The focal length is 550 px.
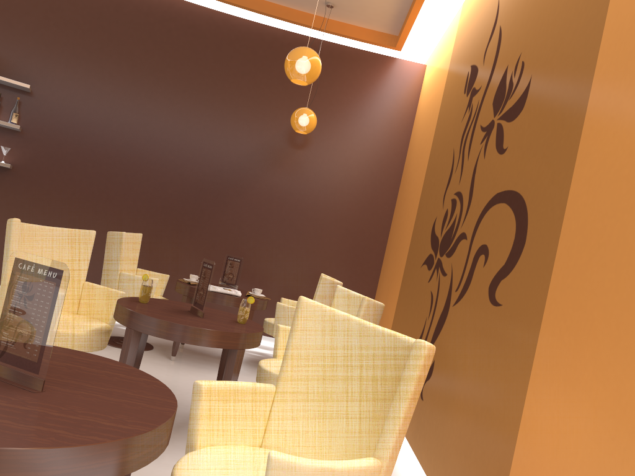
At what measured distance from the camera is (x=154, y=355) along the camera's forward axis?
489cm

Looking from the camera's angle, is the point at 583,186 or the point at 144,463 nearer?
the point at 144,463

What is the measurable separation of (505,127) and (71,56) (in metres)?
5.10

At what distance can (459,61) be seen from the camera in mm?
4866

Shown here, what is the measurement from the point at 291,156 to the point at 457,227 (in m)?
3.44

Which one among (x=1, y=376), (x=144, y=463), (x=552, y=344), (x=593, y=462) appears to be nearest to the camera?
(x=144, y=463)

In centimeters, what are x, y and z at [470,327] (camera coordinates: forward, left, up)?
(294, -82, -48)

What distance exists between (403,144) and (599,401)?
5.42 meters

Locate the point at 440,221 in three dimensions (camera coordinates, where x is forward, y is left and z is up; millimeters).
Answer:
(4188, -937, 125)

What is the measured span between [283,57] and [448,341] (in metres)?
4.61

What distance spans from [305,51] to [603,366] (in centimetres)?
333

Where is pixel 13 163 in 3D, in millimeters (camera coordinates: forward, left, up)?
(6022, 3331, 818)

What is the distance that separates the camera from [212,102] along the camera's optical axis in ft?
21.7

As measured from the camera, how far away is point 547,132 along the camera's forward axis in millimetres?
2489

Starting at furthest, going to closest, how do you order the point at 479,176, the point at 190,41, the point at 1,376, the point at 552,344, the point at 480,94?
the point at 190,41 > the point at 480,94 > the point at 479,176 > the point at 552,344 > the point at 1,376

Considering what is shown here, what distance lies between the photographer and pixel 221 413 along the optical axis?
1.91 m

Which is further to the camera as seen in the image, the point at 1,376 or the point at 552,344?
the point at 552,344

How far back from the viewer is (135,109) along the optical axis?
6.42 metres

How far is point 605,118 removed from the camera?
1986 mm

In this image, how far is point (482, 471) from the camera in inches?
93.1

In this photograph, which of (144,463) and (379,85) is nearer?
(144,463)

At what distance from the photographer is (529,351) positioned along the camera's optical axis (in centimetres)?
217

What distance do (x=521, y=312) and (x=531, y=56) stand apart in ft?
4.79
